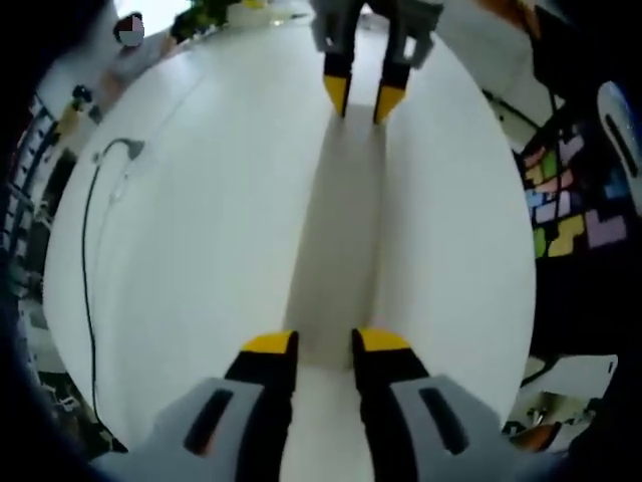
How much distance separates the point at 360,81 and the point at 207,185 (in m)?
0.252

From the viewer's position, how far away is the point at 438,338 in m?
0.141

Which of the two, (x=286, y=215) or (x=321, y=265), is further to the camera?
(x=286, y=215)

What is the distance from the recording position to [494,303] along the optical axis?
14.6 centimetres

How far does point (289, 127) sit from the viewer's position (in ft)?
0.690

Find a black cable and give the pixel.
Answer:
[83,261]

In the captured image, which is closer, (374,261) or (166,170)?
(374,261)

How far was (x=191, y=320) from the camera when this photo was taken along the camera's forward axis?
148 millimetres

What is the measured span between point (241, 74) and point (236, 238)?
1.035 ft

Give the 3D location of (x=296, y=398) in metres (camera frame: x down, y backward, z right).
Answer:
(0.126, -0.130, -0.024)

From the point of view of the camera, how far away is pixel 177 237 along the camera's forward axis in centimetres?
17.2

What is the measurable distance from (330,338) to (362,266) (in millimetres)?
49

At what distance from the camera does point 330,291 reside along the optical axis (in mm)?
125

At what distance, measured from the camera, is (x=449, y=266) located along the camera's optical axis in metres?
0.159

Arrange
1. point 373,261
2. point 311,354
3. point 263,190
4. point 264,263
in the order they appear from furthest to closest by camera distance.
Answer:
1. point 263,190
2. point 264,263
3. point 373,261
4. point 311,354

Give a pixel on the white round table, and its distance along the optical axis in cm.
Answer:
(201, 251), 16.8 cm

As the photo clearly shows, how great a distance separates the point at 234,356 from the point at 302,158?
191 millimetres

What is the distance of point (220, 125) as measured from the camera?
8.64 inches

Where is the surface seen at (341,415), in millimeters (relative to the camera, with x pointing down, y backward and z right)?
(141, -124, 12)
